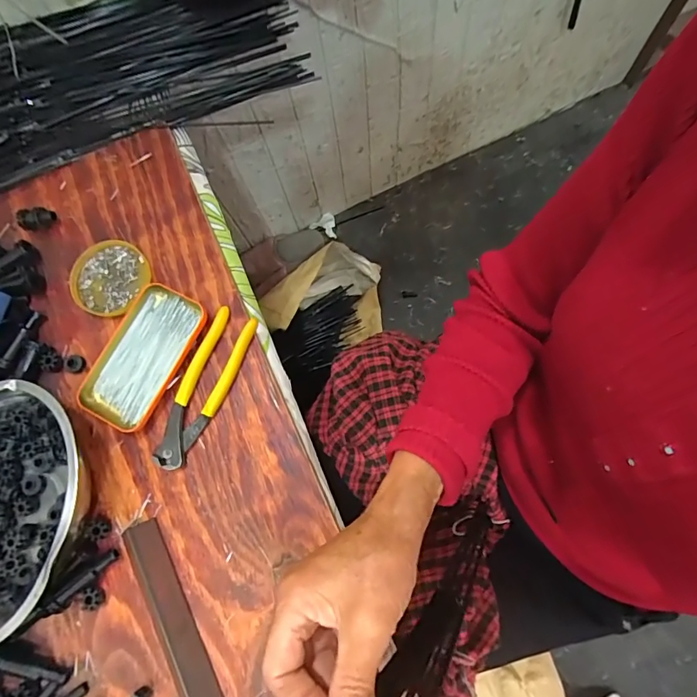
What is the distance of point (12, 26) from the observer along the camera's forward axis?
0.545 metres

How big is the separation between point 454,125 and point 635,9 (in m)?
0.525

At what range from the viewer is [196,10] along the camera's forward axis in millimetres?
549

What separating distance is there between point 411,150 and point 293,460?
108.3 centimetres

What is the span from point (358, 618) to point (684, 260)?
240 mm

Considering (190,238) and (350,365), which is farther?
(350,365)

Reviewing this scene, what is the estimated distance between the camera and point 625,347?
232 millimetres

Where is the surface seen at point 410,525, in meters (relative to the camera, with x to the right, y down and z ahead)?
(0.038, 0.109, 0.278)

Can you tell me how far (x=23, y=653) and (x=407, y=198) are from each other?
129.7 cm

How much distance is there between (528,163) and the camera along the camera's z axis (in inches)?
55.66

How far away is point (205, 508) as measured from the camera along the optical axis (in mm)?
429

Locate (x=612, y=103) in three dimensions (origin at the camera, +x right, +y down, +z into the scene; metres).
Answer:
(0.845, -0.783, 1.443)

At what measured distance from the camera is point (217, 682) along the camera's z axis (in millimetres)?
391

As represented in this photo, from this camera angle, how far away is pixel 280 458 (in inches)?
17.11

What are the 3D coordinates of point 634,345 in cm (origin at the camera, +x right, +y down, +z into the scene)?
(14.4, -0.2, 22.8)

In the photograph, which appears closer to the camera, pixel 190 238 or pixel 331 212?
pixel 190 238

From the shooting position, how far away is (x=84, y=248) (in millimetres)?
516

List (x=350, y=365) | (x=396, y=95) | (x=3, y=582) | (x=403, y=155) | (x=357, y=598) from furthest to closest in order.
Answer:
(x=403, y=155), (x=396, y=95), (x=350, y=365), (x=3, y=582), (x=357, y=598)

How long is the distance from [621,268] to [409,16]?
86.0cm

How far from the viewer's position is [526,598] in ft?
1.807

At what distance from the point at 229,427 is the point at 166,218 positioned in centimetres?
25.1

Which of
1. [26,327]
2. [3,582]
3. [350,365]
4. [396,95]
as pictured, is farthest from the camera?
[396,95]

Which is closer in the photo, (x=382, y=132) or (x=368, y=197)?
(x=382, y=132)
